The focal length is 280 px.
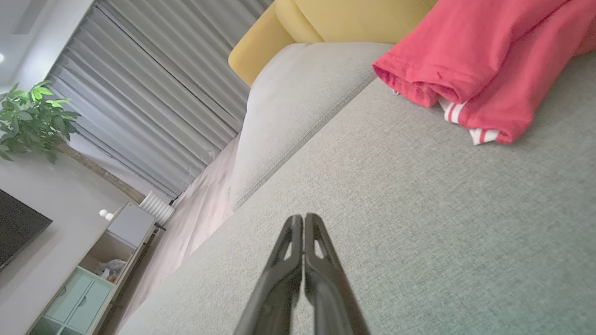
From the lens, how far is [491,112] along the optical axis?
0.183 metres

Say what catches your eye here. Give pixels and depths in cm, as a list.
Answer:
- cabinet (77, 299): 188.8 cm
- potted plant (31, 121): 273.8 cm

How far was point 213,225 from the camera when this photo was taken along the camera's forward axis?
1907 mm

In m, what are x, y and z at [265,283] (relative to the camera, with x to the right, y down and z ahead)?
(-0.009, 0.031, 0.072)

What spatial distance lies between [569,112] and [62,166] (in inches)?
156.54

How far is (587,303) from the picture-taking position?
105mm

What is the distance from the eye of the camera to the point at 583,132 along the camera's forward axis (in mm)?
149

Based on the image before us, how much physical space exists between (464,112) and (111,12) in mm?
4080

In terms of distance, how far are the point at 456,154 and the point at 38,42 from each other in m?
4.450

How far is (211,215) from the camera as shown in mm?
2095

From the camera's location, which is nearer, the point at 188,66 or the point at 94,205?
the point at 94,205

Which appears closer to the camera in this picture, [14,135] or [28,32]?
[14,135]

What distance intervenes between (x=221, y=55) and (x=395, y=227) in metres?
3.740

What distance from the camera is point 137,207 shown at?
297.4 cm

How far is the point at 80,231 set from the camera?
264.4 centimetres

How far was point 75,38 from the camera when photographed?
3289 mm

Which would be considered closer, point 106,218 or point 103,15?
point 106,218

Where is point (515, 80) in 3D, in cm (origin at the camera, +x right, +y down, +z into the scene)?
(13.4, -5.4, 17.6)
